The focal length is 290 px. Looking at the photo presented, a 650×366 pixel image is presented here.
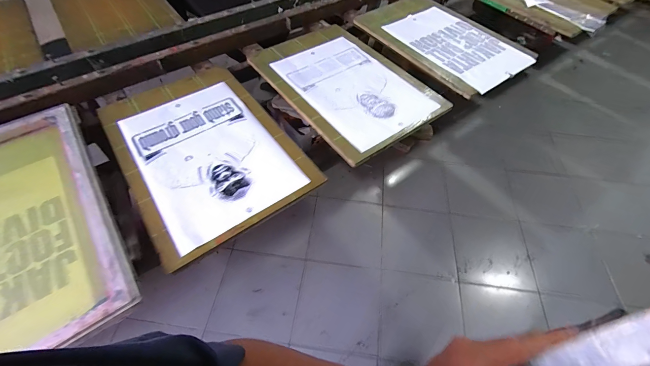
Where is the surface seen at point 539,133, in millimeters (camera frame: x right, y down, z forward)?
(1585, -366, 2159)

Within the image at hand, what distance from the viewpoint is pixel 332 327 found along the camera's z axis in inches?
54.50

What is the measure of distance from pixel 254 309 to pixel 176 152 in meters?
0.908

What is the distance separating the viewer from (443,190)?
6.389ft

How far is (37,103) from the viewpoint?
0.809 meters

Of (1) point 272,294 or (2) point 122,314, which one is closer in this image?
(2) point 122,314

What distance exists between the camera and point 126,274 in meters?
0.548

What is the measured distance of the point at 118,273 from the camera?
543mm

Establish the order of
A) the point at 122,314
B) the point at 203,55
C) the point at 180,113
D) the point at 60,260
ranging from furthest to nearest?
1. the point at 203,55
2. the point at 180,113
3. the point at 60,260
4. the point at 122,314

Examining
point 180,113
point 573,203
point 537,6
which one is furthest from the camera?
point 573,203

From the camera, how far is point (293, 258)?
155.9 cm

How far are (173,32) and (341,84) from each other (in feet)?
2.099

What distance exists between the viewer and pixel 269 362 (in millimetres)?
327

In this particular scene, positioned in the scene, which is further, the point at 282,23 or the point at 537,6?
the point at 537,6

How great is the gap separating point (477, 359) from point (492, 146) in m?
2.199

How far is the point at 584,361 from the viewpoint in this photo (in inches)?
8.29

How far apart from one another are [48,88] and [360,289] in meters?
1.420

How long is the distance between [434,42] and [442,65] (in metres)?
0.141

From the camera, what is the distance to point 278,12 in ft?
3.961

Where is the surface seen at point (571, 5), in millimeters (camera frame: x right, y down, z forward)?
(1115, -801, 1322)

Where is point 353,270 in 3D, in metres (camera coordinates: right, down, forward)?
(0.151, 0.463, 1.556)

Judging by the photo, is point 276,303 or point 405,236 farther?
point 405,236

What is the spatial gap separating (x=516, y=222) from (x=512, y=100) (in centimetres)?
102.9
